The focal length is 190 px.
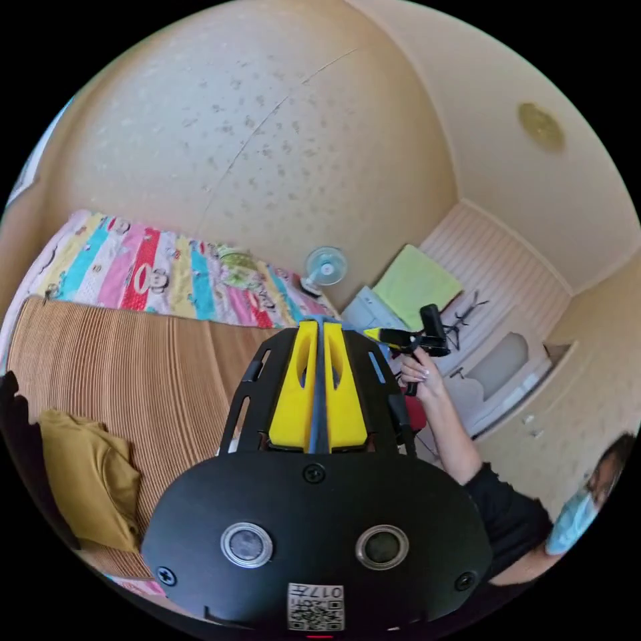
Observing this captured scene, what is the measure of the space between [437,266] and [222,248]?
2.413 meters

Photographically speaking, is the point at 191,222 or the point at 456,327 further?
the point at 456,327

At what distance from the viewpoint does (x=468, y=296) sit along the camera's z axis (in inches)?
82.11

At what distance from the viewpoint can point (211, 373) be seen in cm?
56.6

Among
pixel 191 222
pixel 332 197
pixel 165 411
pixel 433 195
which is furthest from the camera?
pixel 433 195

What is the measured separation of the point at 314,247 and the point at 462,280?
2.129m

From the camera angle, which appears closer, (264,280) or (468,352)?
(264,280)

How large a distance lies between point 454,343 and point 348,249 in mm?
1828

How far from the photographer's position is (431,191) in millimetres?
1782

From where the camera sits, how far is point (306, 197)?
1250mm

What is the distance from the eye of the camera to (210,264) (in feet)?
3.237

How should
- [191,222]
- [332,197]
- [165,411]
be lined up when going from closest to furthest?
[165,411] < [191,222] < [332,197]

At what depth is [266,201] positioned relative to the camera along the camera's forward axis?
112.2 centimetres

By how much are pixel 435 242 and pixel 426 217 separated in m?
0.485

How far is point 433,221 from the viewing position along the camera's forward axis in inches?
89.36

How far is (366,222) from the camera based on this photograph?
1.745 meters

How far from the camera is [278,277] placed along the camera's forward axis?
1.491 meters

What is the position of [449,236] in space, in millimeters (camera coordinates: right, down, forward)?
(1915, -1383, 2324)

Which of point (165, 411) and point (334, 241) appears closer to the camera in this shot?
point (165, 411)

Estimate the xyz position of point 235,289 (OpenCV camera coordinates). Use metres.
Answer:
(-0.515, -0.217, 1.016)

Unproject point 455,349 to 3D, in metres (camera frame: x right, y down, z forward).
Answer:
(1.757, 0.300, 2.156)

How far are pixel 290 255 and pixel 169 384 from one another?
142.7 centimetres

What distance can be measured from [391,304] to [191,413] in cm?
246.0
